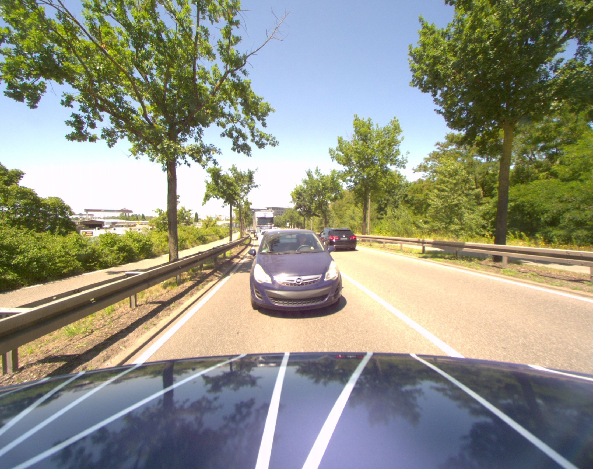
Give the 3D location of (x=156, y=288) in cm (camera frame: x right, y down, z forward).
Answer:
(-263, 101, 451)

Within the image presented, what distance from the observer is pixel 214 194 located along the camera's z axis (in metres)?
17.5

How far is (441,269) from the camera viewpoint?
8645 mm

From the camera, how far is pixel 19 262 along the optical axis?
5773mm

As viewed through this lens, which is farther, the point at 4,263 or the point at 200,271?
the point at 200,271

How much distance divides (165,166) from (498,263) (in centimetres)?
1046

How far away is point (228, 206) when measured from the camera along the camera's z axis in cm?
1902

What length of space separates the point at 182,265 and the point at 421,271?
754cm

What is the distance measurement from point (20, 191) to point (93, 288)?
8.63 metres

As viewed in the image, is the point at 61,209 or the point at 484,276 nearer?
the point at 484,276

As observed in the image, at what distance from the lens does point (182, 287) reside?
643cm

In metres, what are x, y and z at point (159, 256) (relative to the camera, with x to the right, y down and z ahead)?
(-7.28, 1.16, 12.72)

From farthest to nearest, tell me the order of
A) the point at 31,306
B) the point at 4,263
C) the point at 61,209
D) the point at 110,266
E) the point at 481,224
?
1. the point at 481,224
2. the point at 61,209
3. the point at 110,266
4. the point at 4,263
5. the point at 31,306

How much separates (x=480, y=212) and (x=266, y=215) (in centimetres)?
2385

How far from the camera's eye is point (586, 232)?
1299 cm

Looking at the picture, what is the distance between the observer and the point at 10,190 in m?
10.2

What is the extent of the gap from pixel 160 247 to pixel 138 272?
4783 mm

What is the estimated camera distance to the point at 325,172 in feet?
103

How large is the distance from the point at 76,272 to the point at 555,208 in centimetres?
2164

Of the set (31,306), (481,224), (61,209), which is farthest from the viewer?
(481,224)

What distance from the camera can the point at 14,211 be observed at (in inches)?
403

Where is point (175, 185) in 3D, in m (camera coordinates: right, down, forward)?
(-3.75, -1.50, 7.38)

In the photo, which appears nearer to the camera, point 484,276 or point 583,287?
point 583,287
